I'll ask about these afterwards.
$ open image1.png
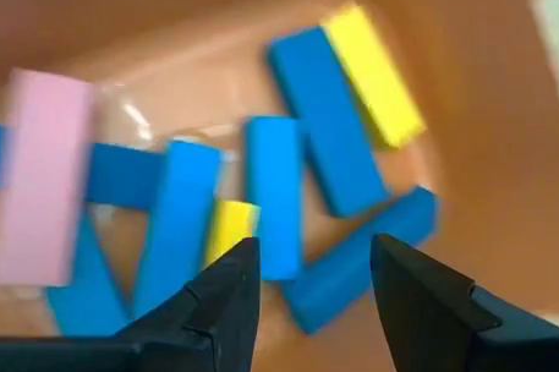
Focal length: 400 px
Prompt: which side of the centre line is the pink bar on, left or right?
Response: left

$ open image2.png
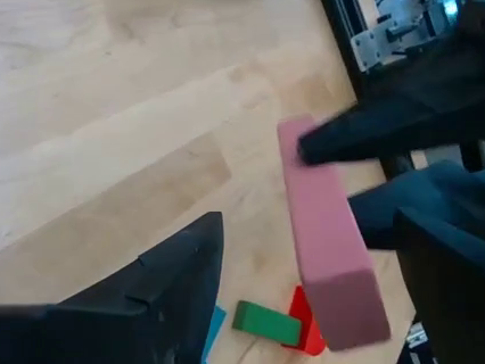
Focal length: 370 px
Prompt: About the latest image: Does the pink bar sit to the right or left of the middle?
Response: right

